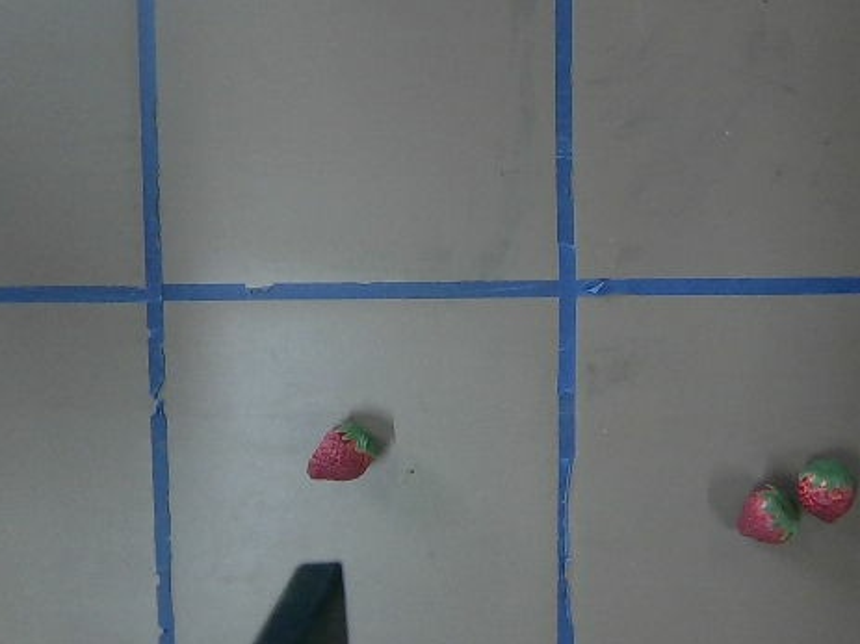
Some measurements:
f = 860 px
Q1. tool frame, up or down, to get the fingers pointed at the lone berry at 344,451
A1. down

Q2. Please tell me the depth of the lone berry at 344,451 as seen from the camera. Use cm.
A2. 48.6 centimeters

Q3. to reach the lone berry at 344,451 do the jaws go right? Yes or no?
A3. no

